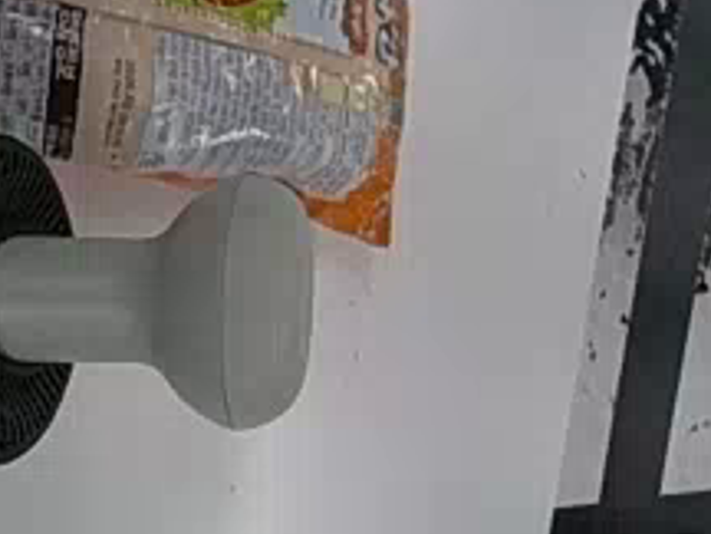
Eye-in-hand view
(1) Tell me the distance from the viewpoint to the spot at pixel (90, 407).
Solution: 30.9 centimetres
(2) Find the distance between the spot at pixel (511, 519) and the camera.
Solution: 50.9 centimetres
(3) Tell me the distance from the camera to the spot at pixel (353, 248).
Solution: 39.8 centimetres
(4) The spot at pixel (353, 248) from the spot at pixel (90, 407), distance?
Solution: 16.4 centimetres
(5) Looking at this photo, what's the depth of the spot at pixel (77, 93)?
Solution: 23.8 centimetres
(6) Find the real distance, not the image one, between the spot at pixel (426, 258) and the spot at pixel (511, 519).
Solution: 20.9 centimetres
